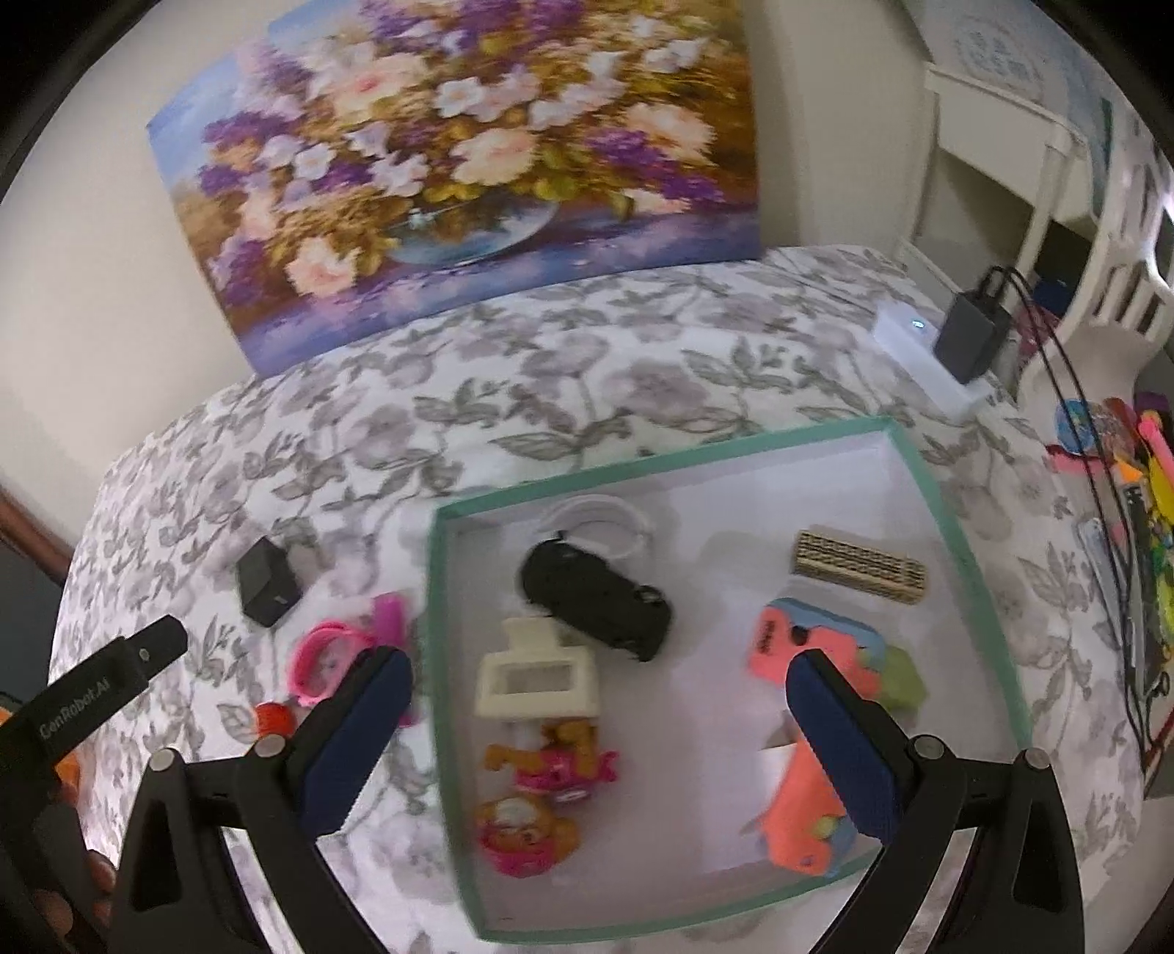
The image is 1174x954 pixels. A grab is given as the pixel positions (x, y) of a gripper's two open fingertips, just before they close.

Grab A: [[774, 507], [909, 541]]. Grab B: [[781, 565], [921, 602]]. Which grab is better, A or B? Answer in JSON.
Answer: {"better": "B", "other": "misses"}

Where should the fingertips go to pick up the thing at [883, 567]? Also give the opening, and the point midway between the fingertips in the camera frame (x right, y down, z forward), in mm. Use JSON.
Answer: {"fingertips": [[852, 608], [859, 539]], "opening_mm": 43, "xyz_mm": [145, 31, 219]}

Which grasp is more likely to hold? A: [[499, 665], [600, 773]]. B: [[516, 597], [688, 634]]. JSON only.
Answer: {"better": "B", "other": "too_narrow"}

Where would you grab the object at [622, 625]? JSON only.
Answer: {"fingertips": [[478, 645], [630, 695]]}

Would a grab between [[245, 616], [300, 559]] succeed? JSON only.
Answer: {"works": true}

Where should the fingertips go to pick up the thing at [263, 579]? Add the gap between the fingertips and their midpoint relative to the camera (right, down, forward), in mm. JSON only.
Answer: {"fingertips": [[233, 587], [302, 537]], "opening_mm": 81, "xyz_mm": [-248, 35, 273]}

